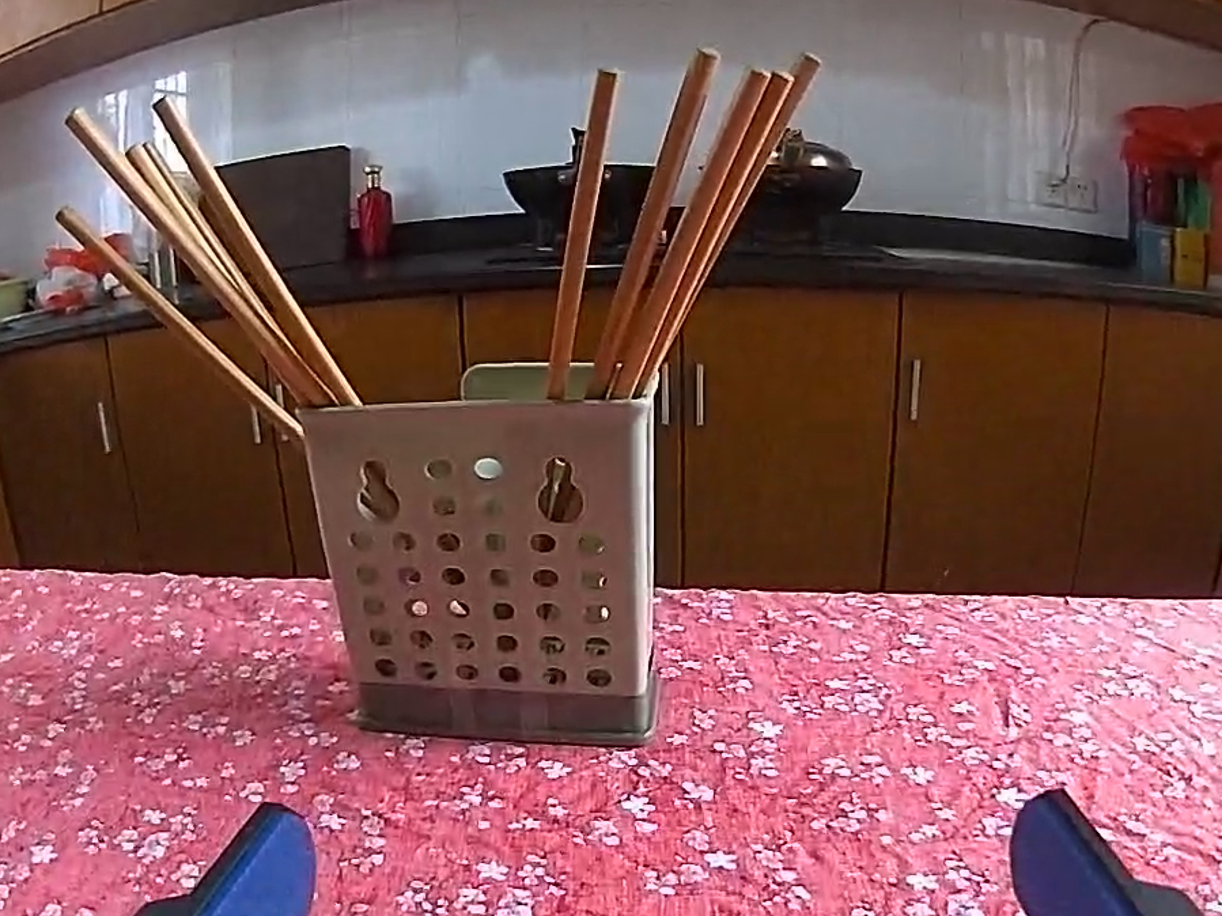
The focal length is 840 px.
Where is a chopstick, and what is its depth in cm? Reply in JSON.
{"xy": [692, 95], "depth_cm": 20.5}
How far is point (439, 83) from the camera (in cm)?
169.8
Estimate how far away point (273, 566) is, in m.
1.546
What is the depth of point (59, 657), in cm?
38.9
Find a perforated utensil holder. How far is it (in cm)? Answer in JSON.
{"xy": [488, 525], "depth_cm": 30.3}
